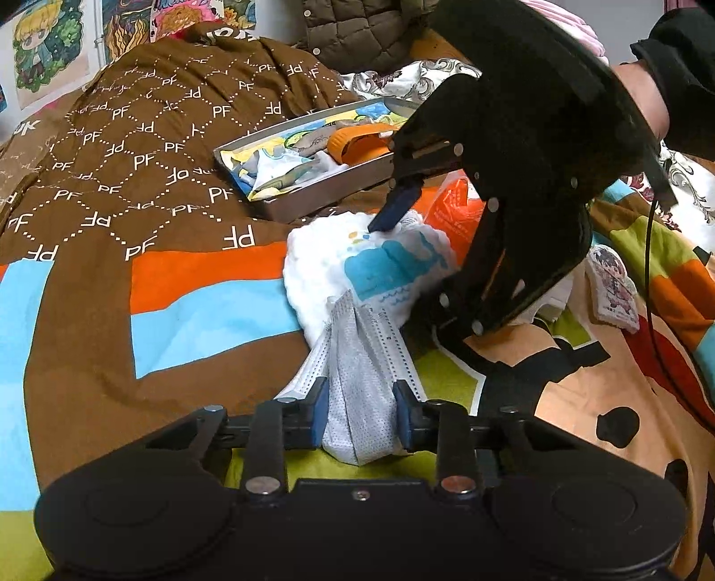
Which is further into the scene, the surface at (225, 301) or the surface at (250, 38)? surface at (250, 38)
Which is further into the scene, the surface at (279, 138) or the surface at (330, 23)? surface at (330, 23)
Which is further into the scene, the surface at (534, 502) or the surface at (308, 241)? surface at (308, 241)
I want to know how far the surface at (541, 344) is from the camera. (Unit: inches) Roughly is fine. 9
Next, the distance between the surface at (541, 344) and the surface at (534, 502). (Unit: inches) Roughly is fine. 8
